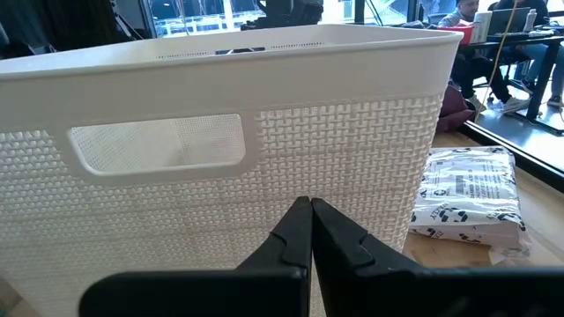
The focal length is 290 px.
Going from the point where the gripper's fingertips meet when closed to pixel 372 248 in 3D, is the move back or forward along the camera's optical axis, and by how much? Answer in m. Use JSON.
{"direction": "back", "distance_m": 0.042}

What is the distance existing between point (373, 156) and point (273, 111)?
0.046 meters

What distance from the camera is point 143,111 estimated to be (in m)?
0.106

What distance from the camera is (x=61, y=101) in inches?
4.01

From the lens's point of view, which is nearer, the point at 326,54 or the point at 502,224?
the point at 326,54

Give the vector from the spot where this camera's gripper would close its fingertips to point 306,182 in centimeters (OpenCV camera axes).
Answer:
(-0.3, -0.8, 1.5)

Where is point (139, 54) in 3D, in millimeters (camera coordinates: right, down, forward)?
(-133, -94, 254)

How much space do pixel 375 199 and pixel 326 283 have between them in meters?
0.060

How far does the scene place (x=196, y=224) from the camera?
132 mm

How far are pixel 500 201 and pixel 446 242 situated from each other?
0.066 meters

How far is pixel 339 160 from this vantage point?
0.394 ft

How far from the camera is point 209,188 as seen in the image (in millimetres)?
123

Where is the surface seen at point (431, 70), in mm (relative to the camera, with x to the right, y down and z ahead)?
(52, -32, 104)

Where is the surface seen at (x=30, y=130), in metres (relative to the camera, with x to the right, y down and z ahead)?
(-0.098, -0.011, 0.107)

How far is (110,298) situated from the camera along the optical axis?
36mm

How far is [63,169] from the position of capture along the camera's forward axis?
0.382 ft

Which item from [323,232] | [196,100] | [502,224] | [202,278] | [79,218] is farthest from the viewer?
[502,224]

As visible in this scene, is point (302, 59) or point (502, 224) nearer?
point (302, 59)

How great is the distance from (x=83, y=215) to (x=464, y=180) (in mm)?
348

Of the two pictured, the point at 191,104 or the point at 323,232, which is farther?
the point at 191,104

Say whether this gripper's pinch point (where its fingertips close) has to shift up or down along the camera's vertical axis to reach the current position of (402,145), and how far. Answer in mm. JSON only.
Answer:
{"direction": "up", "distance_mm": 24}

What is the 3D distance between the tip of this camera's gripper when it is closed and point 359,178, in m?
0.027

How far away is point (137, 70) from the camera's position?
0.318 ft

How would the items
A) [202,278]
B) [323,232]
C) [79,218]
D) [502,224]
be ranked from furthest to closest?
[502,224]
[79,218]
[323,232]
[202,278]

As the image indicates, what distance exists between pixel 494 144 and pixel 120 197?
1.822 ft

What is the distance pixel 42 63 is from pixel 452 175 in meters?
0.389

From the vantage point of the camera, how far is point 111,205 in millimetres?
126
